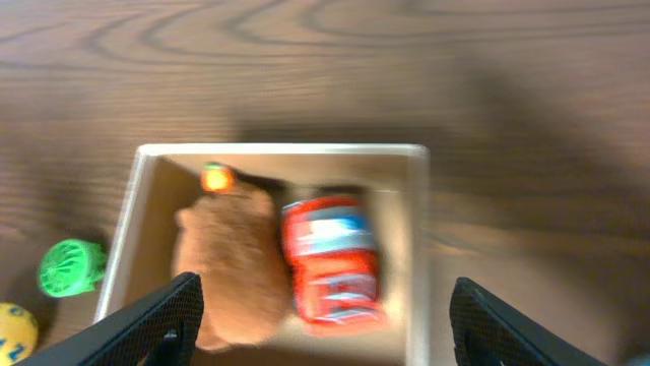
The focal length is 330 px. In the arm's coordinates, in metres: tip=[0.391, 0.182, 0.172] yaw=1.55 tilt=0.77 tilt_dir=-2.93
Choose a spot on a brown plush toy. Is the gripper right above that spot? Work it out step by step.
Brown plush toy: pixel (226, 245)
Spot straight below the gripper: (364, 296)
Gap right in the picture ≈ -0.084 m
Gap up in the picture ≈ 0.030 m
Picture right, in the arm's axes = (cos(yaw), sin(yaw)) = (cos(1.55), sin(1.55)) = (0.021, 1.000)
Picture up, in the arm's axes = (-sin(yaw), cos(yaw)) = (-1.000, 0.021)
Move = gap right × picture right + gap up × picture up = -0.084 × (0.021, 1.000) + 0.030 × (-1.000, 0.021) = (-0.032, -0.083) m
New position = tip + move = (0.391, 0.182) + (-0.032, -0.083) = (0.359, 0.099) m
Distance to move = √((-0.032)² + (-0.083)²) = 0.089 m
Lined up (within 0.02 m)? 0.089 ≥ 0.02, so no
